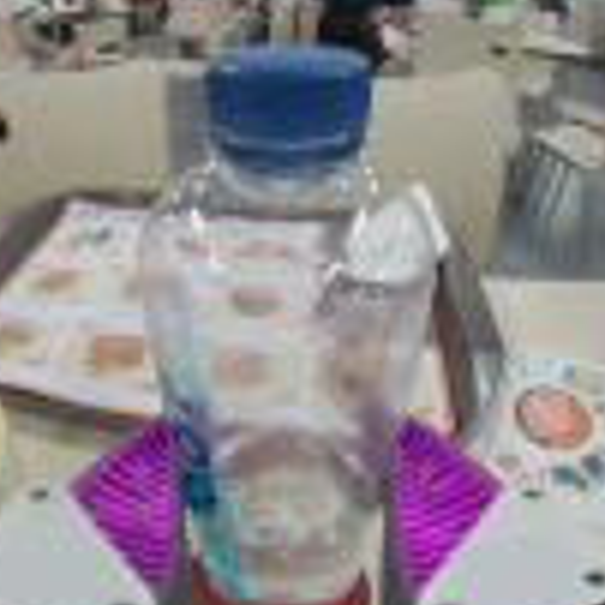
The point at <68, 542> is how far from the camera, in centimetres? approx. 7.9 cm
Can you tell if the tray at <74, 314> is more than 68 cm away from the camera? no
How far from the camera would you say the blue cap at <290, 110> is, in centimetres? approx. 7.4 cm
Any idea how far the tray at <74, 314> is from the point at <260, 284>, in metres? approx. 0.345 m
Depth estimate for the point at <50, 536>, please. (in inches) approx. 3.1 in
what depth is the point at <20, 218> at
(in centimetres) approx. 45.8 cm
